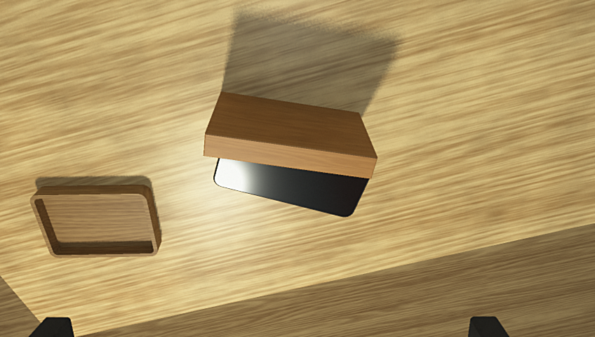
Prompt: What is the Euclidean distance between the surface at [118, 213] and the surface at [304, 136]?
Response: 24.4 cm.

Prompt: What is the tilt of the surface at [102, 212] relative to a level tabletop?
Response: 0°.

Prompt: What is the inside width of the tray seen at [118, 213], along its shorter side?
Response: 7.6 cm.

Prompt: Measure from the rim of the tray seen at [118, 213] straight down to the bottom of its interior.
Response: 1.3 cm.

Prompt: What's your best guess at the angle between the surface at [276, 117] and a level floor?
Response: 90°.

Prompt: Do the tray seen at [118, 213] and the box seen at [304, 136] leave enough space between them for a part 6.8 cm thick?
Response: Yes.

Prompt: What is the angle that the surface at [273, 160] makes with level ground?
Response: 0°.

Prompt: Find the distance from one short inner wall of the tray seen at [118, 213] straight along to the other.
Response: 11.0 cm.

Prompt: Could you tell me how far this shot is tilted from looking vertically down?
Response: 30°.

